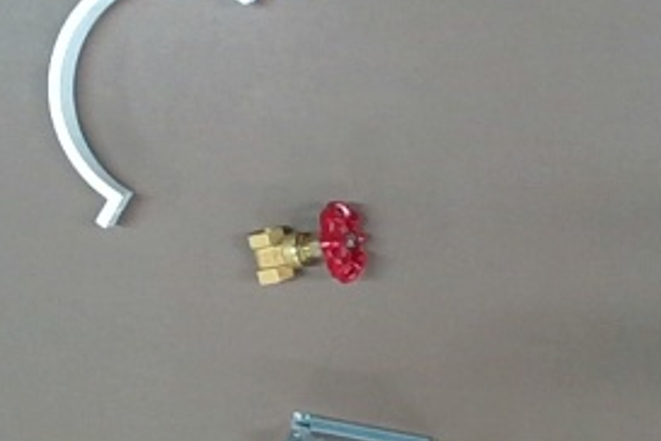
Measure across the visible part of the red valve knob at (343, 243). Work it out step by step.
Physical size ≈ 4.9 cm
Opposite edges: (343, 204), (343, 282)
Size in pixels = 282 − 204 = 78 px
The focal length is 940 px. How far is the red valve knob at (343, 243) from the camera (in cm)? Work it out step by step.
Distance = focal length × physical size / size in pixels = 940 × 4.9 / 78 = 59.1 cm
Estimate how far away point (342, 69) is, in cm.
61.3
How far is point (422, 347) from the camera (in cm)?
63.7
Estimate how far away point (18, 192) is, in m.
0.639
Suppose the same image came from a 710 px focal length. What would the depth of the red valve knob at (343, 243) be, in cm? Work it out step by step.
Distance = focal length × physical size / size in pixels = 710 × 4.9 / 78 = 44.6 cm
